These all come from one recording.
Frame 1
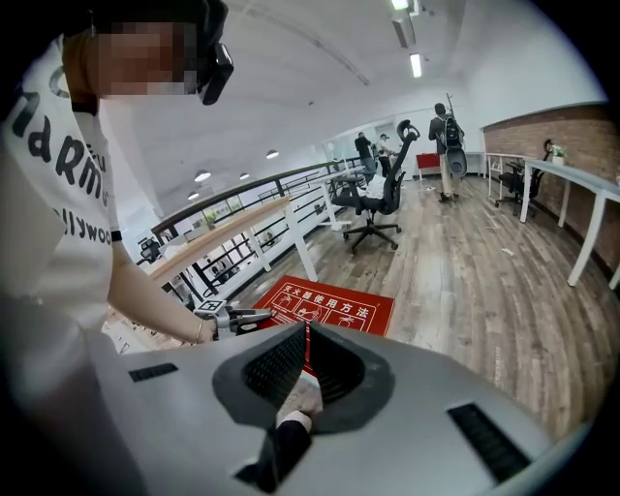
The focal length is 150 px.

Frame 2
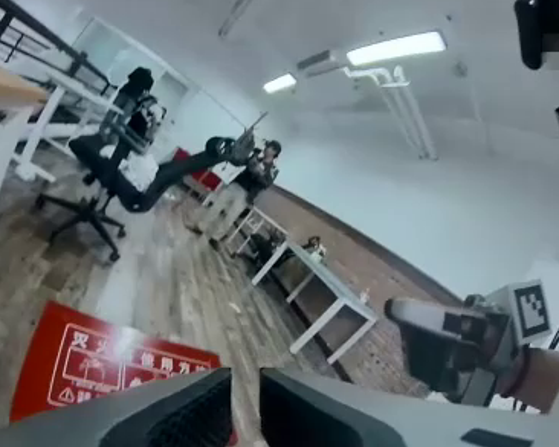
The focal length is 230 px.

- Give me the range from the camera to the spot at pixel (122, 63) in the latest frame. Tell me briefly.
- 4.21 metres, roughly.
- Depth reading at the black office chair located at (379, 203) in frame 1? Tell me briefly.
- Maybe 1.13 metres.
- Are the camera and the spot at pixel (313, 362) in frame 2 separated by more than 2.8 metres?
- nope
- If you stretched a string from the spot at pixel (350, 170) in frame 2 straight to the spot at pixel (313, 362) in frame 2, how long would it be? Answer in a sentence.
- It comes to 2.92 metres.
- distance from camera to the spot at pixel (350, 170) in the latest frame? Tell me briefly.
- Roughly 3.75 metres from the viewpoint.
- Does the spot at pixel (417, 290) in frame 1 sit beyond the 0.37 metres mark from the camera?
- yep
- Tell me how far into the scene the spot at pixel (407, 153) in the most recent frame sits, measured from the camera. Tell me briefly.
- Around 3.13 metres.
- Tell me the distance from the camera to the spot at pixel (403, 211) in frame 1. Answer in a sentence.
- It's roughly 1.96 metres from the lens.
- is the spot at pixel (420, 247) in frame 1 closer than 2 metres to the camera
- yep
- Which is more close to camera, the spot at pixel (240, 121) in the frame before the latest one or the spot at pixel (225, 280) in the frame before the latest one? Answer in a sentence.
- The spot at pixel (225, 280) in the frame before the latest one is nearer the lens.
